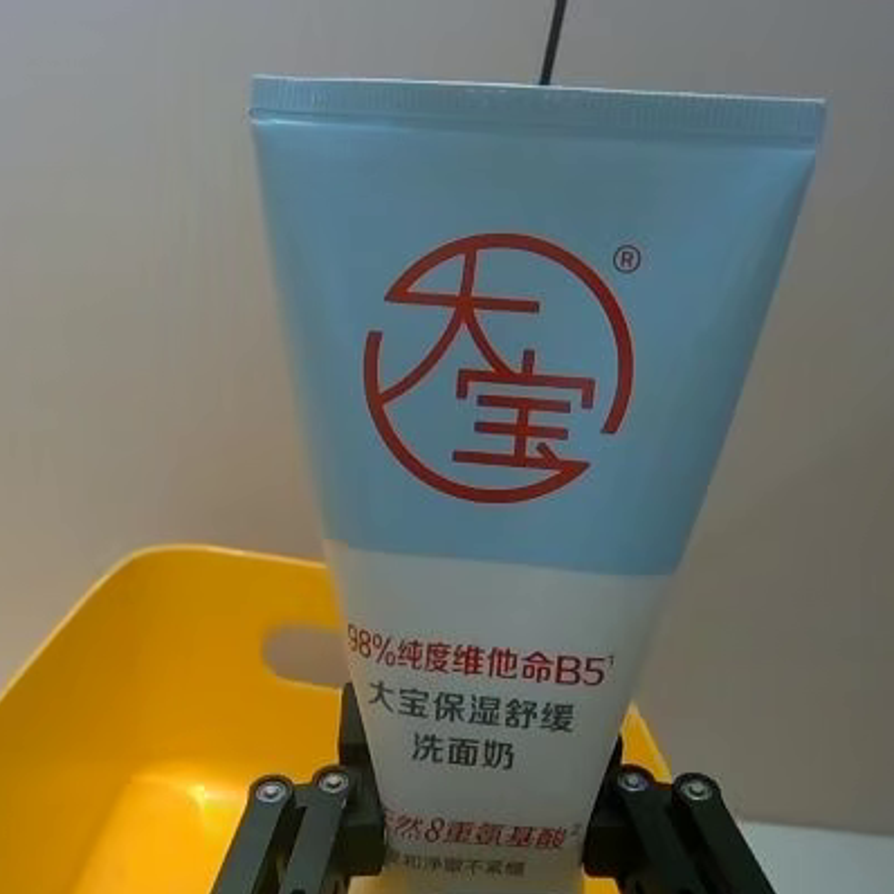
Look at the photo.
camera-to-red round logo distance (m) = 0.124
the red round logo est. width (m) = 0.037
distance from the red round logo at 537,403 to the light-blue tube at 526,275 (m) = 0.018
